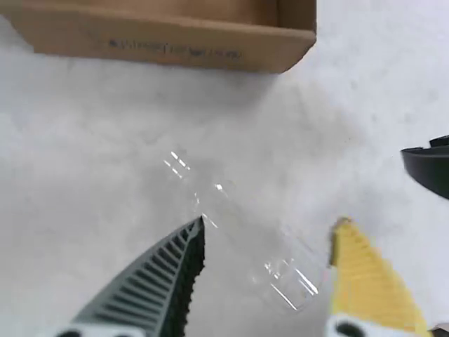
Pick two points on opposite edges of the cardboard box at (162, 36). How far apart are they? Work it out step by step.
True size ≈ 15.6 cm
Edges: (22, 36), (316, 36)
Apparent size = 316 - 22 = 294 px
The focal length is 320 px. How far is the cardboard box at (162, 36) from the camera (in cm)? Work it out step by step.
Depth = focal length × true size / apparent size = 320 × 15.6 / 294 = 17.0 cm
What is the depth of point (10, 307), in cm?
17.8
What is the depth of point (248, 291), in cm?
20.0
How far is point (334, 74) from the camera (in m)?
0.224
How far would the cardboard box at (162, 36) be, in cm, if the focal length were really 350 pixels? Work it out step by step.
Depth = focal length × true size / apparent size = 350 × 15.6 / 294 = 18.6 cm
